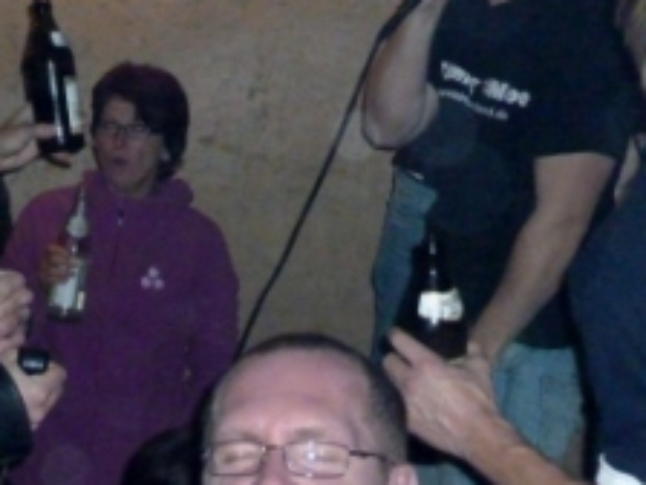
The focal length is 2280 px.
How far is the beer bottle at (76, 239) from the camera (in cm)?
410.0
